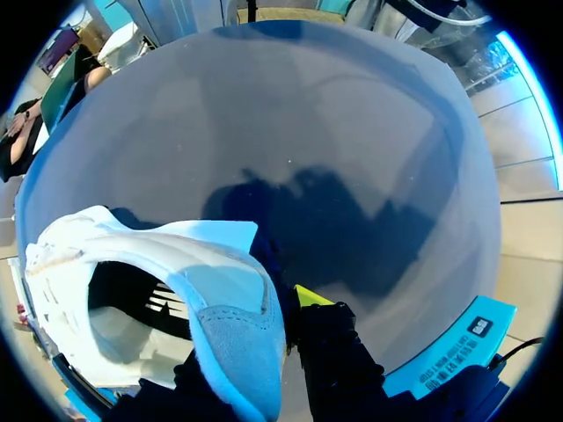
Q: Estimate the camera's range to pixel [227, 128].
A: Estimated at 6.8 inches.
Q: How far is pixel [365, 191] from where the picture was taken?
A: It's about 7.4 inches away.
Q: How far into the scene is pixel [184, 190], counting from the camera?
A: It's 6.6 inches away.
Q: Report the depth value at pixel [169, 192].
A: I'd estimate 6.5 inches.
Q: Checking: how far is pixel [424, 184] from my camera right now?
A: Roughly 7.8 inches.
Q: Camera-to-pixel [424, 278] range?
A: The depth is 7.7 inches.
